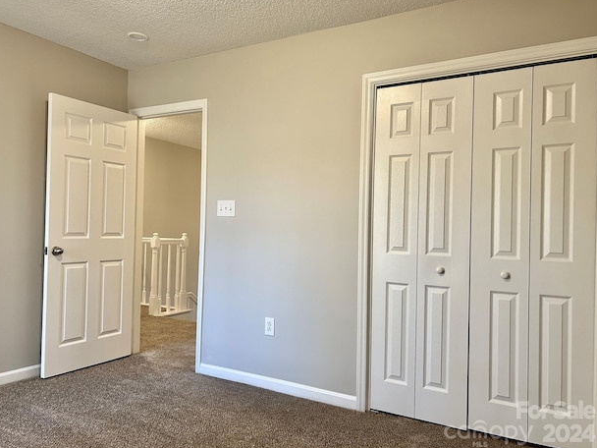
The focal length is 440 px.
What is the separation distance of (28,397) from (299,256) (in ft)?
6.06

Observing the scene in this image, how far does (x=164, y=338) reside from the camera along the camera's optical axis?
14.0ft

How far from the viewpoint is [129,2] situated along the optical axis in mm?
2516

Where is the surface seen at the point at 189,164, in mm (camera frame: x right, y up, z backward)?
(-1778, 965, -7233)

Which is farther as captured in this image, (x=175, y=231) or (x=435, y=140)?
(x=175, y=231)

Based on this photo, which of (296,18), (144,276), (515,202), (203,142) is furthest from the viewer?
(144,276)

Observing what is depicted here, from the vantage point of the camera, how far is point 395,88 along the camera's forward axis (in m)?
2.57

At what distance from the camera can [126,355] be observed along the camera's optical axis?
3571 millimetres

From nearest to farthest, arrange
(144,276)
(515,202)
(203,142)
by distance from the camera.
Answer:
(515,202) → (203,142) → (144,276)

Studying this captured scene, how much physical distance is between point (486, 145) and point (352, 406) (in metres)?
1.67

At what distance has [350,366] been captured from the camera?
2682mm

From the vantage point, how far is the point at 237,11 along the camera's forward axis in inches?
102

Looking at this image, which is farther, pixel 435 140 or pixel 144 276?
pixel 144 276

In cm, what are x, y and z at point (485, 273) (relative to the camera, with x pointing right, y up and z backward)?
(99, -26, -233)

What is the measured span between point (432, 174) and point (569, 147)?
26.0 inches

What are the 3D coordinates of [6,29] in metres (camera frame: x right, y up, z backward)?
(-1.89, 1.25, -2.89)

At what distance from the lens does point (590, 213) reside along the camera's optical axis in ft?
6.86

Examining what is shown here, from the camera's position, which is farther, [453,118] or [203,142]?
[203,142]

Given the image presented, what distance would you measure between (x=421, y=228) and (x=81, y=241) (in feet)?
7.79

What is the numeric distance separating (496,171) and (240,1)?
168 cm

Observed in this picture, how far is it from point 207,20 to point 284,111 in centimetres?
72

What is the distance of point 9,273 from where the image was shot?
9.65 feet

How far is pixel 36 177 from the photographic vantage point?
3.09 meters
